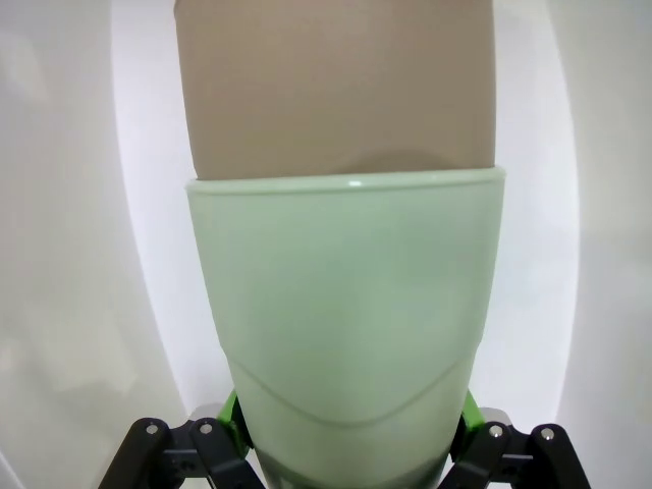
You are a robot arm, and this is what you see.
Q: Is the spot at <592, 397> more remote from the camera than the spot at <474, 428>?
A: Yes.
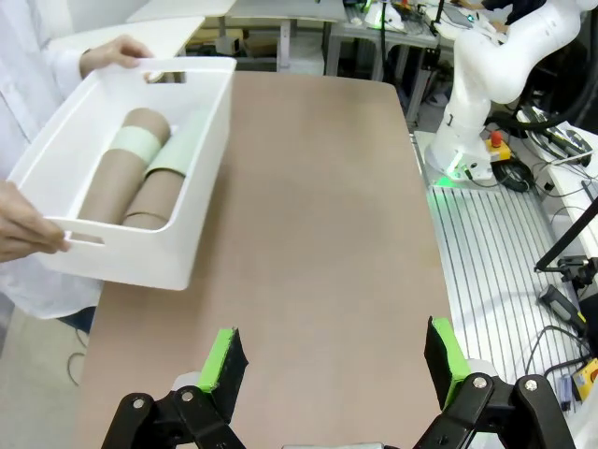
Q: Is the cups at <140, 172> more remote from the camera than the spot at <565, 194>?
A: No.
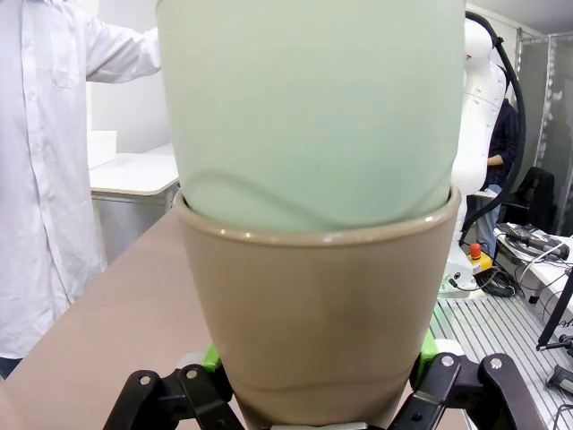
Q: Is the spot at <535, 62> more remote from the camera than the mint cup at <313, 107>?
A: Yes.
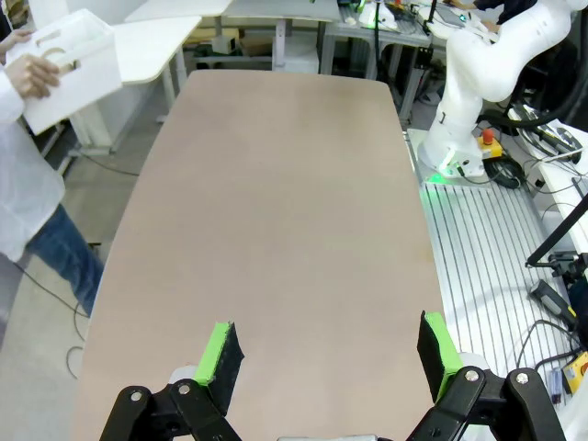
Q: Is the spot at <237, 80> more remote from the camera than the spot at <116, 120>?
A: No.
